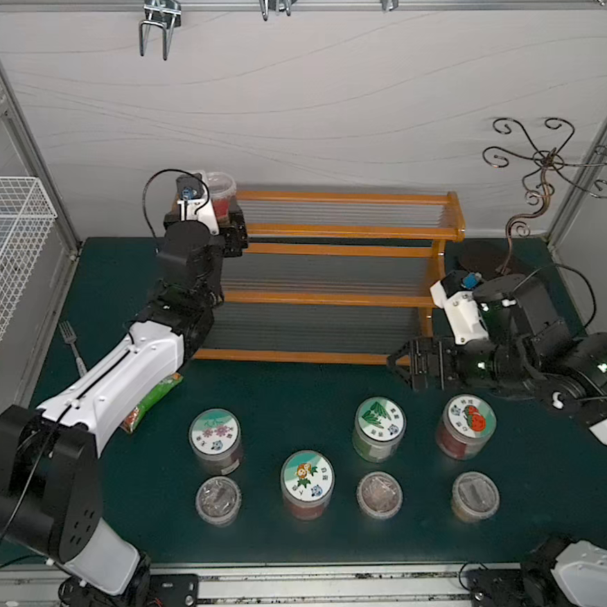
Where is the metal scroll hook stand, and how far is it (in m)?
(551, 165), 0.930 m
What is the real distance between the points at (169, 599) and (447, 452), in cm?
50.9
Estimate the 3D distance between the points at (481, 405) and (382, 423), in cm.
17.7
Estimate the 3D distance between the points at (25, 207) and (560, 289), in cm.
109.6
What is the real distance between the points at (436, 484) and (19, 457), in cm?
61.4
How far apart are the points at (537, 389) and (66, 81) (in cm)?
96.4
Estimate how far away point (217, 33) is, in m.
0.878
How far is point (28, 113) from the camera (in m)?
1.016
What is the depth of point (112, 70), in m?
0.943
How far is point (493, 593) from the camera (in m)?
0.758
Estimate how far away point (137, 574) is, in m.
0.662
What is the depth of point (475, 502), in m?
0.796
